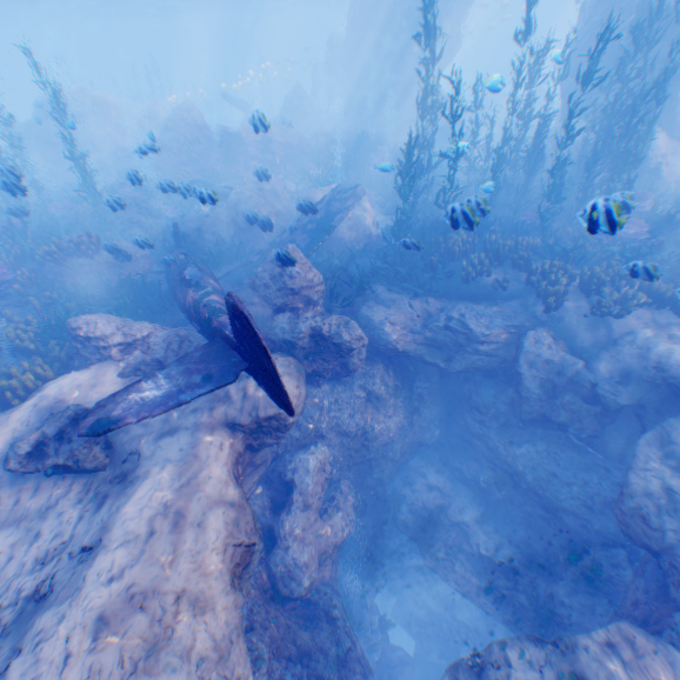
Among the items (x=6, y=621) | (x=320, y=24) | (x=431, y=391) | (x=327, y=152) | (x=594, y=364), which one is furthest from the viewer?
(x=320, y=24)

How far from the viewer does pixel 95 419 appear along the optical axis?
5.46 metres

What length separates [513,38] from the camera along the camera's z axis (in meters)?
12.8

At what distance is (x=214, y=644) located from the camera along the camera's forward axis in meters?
4.73

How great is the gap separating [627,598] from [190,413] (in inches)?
361

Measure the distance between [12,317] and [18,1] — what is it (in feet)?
155

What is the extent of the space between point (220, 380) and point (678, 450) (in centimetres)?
873

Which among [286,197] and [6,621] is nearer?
[6,621]

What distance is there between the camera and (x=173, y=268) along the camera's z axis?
442 inches

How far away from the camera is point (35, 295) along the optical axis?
1194 centimetres

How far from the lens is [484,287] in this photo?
11614 millimetres

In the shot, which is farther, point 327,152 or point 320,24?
point 320,24

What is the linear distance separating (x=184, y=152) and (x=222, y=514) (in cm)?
2233

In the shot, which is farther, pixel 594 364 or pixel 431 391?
pixel 431 391

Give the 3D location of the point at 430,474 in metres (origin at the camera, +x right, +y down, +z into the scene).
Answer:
(3.06, 4.59, 13.06)

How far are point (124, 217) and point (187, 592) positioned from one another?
18.4 metres

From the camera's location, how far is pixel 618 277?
10961mm

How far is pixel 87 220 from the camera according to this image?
1884 centimetres

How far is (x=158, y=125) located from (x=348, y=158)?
1690cm

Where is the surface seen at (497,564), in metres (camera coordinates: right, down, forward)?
(4.55, 6.50, 11.21)

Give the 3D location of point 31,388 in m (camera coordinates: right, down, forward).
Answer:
(-6.91, 1.08, 8.31)

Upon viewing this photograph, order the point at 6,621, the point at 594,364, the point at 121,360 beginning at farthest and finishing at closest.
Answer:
the point at 594,364, the point at 121,360, the point at 6,621

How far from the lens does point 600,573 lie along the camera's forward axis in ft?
29.8
